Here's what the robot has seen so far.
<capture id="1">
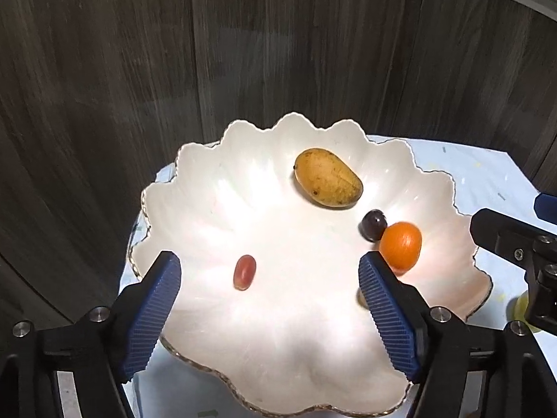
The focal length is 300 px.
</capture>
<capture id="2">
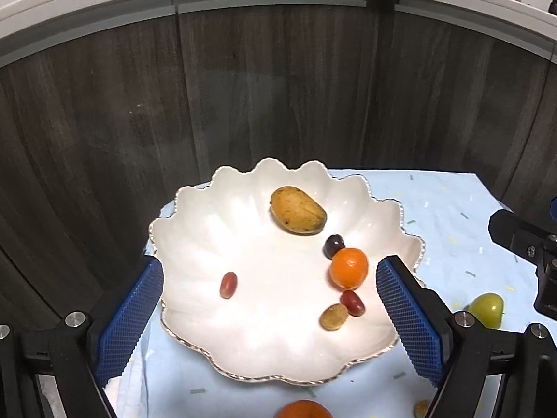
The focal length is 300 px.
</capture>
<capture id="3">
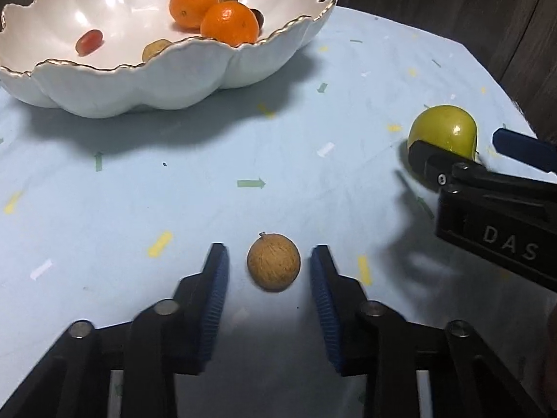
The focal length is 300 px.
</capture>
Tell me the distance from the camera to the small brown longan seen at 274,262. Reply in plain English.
The picture puts the small brown longan seen at 274,262 at a depth of 11.0 centimeters.
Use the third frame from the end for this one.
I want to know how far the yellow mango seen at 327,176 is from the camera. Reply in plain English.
The z-distance from the camera to the yellow mango seen at 327,176 is 28.5 centimeters.
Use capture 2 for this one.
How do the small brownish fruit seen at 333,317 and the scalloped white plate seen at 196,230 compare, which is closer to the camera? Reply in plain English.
Of the two, the small brownish fruit seen at 333,317 and the scalloped white plate seen at 196,230, the one nearest the camera is the small brownish fruit.
